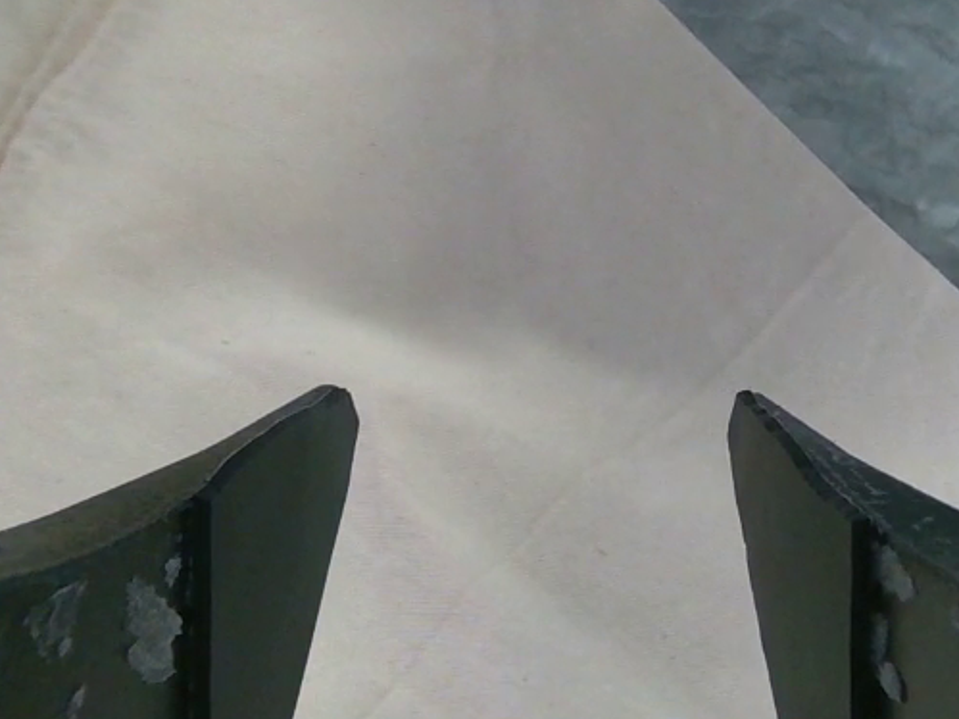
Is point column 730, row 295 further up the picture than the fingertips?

Yes.

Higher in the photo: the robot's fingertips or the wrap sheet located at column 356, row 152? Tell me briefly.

In the photo, the wrap sheet located at column 356, row 152 appears higher than the robot's fingertips.

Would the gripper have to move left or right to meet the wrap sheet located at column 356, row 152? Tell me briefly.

Left, as far as I can tell.

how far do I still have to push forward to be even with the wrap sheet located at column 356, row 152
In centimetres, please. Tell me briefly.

Looks like 7.5 cm.

